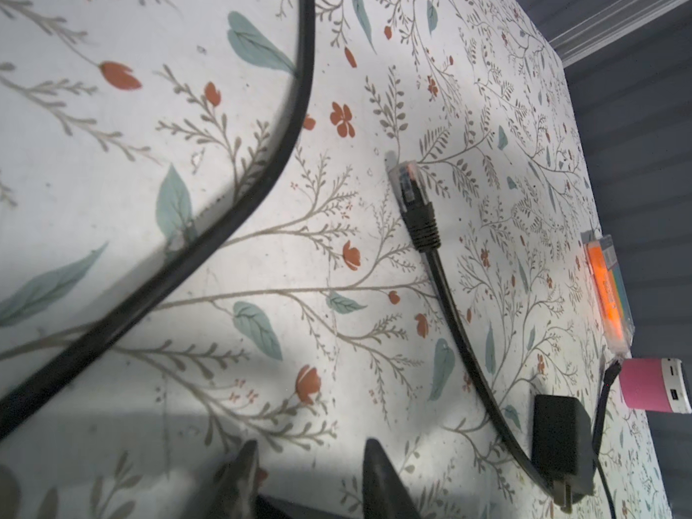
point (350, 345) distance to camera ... 5.2 inches.
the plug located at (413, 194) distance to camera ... 6.6 inches.
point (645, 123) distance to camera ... 23.1 inches.
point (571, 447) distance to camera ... 9.0 inches.
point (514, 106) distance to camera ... 14.4 inches.
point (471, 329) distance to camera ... 8.2 inches.
